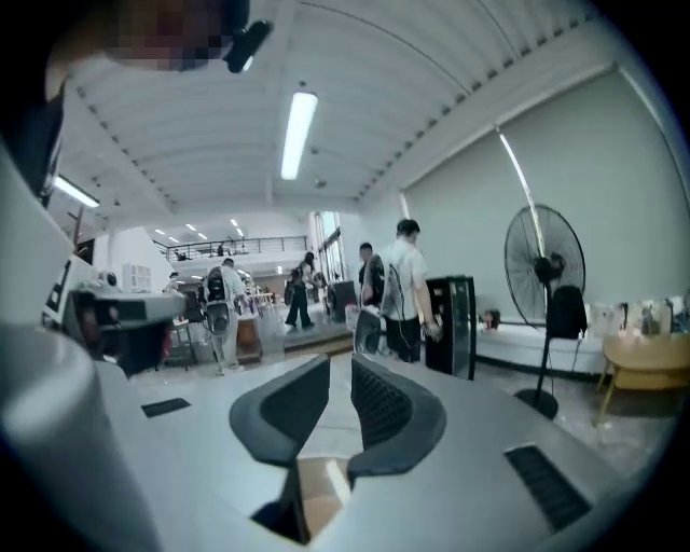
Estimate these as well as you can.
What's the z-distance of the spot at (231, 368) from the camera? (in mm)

1767 millimeters

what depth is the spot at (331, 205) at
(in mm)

3218 millimeters

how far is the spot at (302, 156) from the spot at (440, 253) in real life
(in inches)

93.4 inches

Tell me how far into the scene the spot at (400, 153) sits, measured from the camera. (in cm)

206.4 centimeters

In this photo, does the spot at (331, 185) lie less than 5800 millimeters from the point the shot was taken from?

yes

